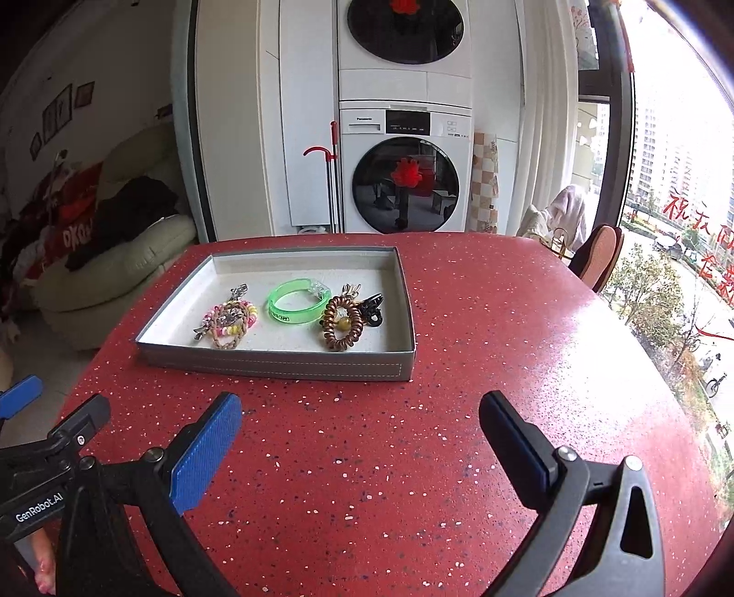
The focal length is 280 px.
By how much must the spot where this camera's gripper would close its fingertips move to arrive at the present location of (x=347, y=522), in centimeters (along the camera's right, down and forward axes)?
(-0.9, 9.7, 1.5)

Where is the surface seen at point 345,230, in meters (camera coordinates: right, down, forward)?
(-0.066, -0.391, 1.300)

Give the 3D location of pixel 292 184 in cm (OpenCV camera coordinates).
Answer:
(-31.2, -60.1, 120.1)

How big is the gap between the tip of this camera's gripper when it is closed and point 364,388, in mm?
110

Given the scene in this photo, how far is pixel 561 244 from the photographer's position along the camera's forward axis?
73.8 cm

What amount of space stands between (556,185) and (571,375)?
3.264ft

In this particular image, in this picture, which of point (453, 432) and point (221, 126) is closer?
point (453, 432)

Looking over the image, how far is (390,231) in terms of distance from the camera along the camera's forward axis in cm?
130.1

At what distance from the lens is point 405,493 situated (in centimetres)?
16.0

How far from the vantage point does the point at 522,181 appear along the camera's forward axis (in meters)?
0.997

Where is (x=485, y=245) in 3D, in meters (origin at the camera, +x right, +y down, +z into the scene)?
(0.233, -0.125, 0.476)

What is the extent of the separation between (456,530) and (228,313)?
1.023 ft

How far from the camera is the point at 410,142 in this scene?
104.5 cm

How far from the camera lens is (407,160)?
1.096 m

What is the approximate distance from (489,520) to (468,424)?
0.269ft

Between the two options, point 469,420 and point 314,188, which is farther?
point 314,188

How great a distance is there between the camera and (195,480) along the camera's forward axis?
0.213ft

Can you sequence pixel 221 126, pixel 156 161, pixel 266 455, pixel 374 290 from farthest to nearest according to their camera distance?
pixel 156 161, pixel 221 126, pixel 374 290, pixel 266 455

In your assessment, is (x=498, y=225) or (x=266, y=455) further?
(x=498, y=225)

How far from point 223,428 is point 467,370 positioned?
217 mm

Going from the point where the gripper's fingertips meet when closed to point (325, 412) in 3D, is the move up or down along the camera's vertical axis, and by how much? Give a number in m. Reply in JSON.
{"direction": "down", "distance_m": 0.043}

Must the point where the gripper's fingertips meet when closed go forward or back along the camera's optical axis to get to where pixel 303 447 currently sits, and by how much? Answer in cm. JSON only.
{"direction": "forward", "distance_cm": 6.1}

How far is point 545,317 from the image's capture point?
1.002ft

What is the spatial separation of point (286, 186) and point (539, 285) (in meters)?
1.180

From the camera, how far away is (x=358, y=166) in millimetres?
1119

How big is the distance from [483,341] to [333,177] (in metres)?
0.921

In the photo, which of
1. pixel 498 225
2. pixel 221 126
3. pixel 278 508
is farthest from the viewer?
pixel 498 225
